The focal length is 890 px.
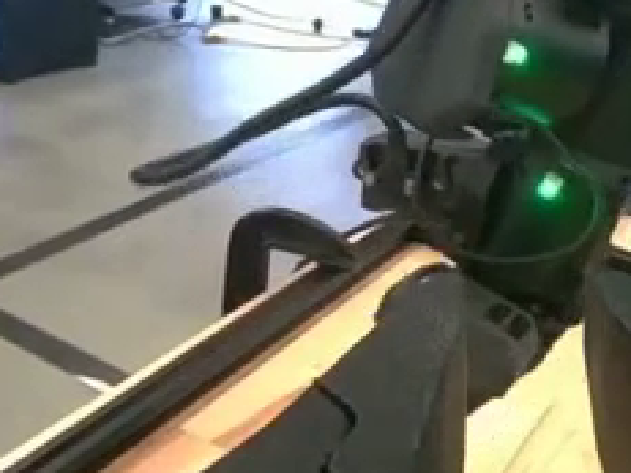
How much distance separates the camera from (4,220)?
2583 mm

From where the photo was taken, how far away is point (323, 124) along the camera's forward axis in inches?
136.05

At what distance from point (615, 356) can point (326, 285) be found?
0.563m

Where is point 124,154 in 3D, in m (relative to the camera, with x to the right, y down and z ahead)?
(-0.620, -0.278, 3.065)

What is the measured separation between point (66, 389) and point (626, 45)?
1.764 meters

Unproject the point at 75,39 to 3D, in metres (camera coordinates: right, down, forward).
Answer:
(-0.976, -0.820, 3.800)

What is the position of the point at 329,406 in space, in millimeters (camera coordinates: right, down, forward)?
(1, 13, 72)

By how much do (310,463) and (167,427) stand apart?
469 millimetres

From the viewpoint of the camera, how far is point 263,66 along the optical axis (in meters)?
4.086

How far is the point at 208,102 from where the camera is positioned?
3593 mm

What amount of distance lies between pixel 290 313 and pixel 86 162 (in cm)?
247.7

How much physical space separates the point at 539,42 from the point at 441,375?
0.233 metres

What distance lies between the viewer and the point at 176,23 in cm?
459.2

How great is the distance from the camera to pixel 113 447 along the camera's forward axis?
491 mm

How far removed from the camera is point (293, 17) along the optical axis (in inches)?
191.26

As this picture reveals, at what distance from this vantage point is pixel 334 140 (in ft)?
10.861

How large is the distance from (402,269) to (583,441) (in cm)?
22.3

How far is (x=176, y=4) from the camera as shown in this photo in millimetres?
4610
